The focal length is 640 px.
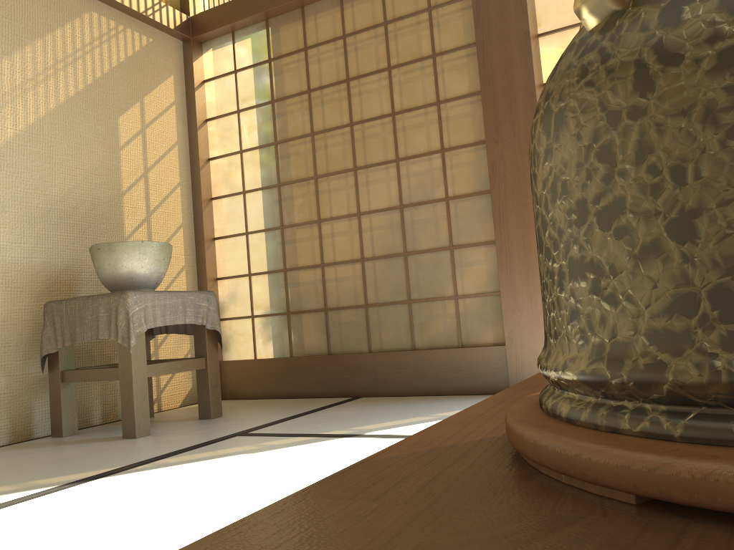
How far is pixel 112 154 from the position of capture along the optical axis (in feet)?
11.1

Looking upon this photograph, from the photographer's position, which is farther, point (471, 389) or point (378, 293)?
point (378, 293)

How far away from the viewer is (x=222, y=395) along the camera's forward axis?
12.5 feet

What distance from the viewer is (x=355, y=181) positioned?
136 inches

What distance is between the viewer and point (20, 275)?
2855 mm

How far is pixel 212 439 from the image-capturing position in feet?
7.73

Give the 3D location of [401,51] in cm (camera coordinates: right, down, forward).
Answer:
(18, -118, 336)

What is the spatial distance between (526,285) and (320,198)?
1.28 meters

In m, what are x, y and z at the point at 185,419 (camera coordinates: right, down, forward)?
(-0.85, 0.68, 2.99)

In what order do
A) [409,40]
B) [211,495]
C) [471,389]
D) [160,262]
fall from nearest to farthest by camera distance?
[211,495] < [160,262] < [471,389] < [409,40]

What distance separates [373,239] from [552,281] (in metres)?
3.20

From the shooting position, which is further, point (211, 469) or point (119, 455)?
point (119, 455)

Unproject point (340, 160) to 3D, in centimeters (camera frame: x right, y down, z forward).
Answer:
(-14, -64, 352)

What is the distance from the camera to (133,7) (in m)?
3.54

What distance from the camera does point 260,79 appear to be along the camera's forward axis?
3.79 m

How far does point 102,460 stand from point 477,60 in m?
2.45

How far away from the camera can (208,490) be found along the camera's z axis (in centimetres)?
159

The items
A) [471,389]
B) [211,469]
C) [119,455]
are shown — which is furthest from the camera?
[471,389]

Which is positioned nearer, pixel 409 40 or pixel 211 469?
pixel 211 469

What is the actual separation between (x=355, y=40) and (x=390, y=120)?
52cm

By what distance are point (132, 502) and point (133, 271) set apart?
1.43 m

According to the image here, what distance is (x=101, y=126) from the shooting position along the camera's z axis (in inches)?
132

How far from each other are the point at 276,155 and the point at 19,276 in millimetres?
1517
